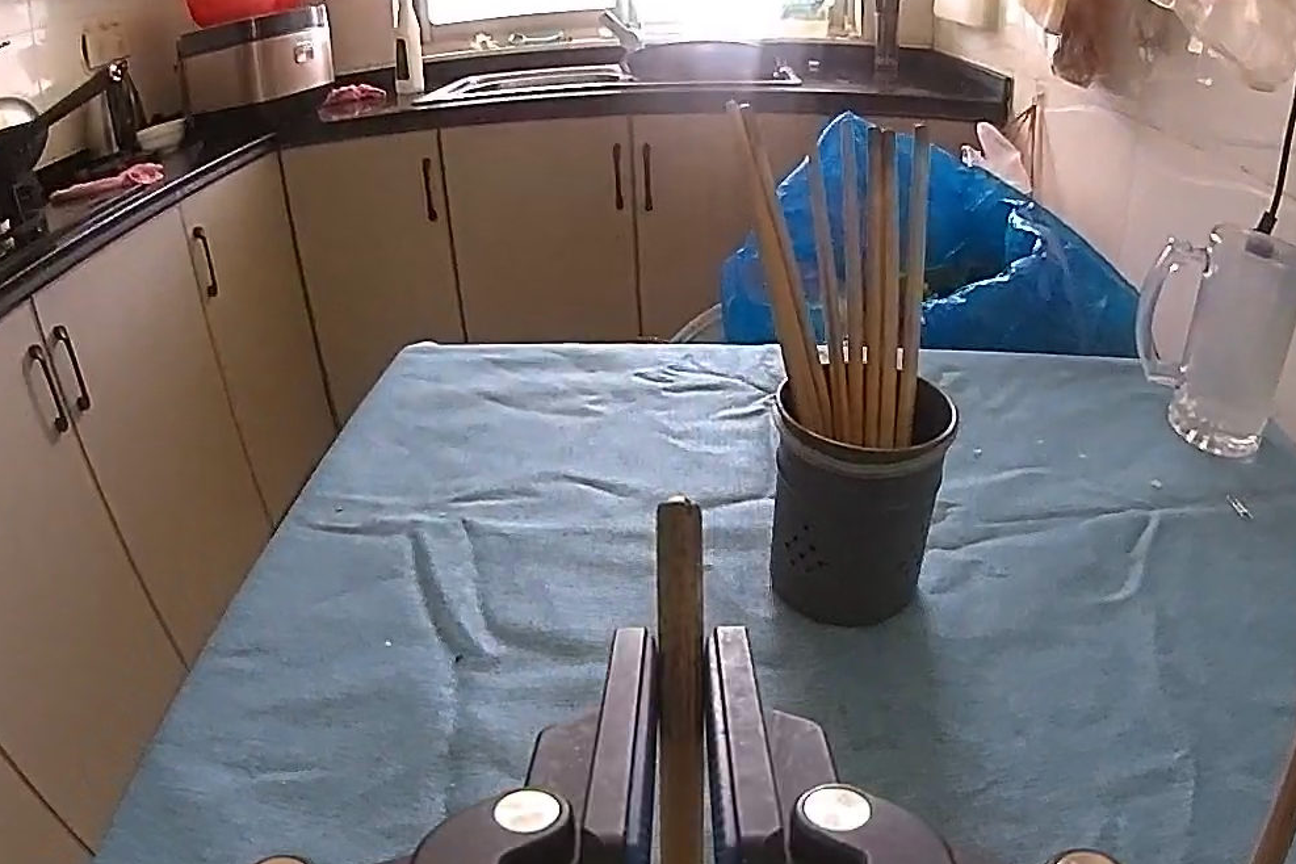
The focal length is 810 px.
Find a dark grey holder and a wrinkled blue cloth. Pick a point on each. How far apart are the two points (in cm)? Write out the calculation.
Dark grey holder: at (854, 510), depth ≈ 33.4 cm
Wrinkled blue cloth: at (1094, 670), depth ≈ 33.6 cm
Difference in the image plane ≈ 14.6 cm
Depth difference = 33.6 - 33.4 = 0.2 cm
Total distance = √(difference in the image plane² + depth difference²) = √(14.6² + 0.2²) = 14.6 cm
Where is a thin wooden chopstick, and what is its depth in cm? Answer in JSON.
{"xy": [911, 255], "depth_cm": 36.3}
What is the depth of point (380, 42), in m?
1.768
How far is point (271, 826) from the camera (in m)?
0.265
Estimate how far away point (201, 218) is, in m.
1.171
